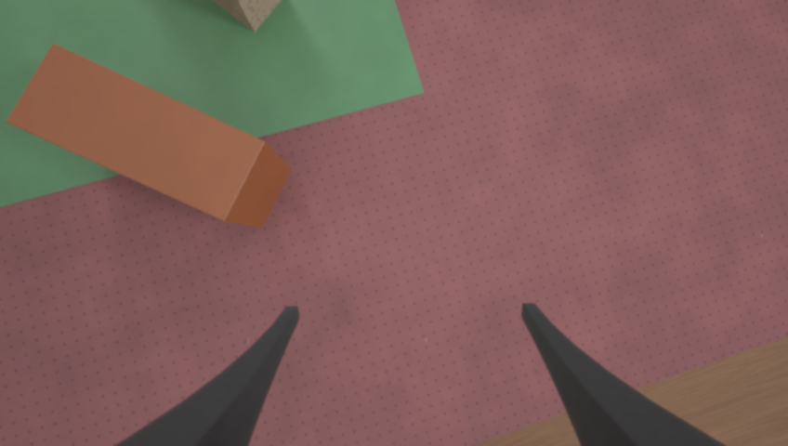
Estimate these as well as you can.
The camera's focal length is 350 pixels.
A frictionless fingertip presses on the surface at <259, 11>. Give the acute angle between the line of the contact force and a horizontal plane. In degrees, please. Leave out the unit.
0
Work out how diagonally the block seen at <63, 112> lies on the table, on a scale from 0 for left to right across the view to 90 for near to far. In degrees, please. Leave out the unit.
25
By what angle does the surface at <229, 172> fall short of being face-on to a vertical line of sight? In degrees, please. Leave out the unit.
0
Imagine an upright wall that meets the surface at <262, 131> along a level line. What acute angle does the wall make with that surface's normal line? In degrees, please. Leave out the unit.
2
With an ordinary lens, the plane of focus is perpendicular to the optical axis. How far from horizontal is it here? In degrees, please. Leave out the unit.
6
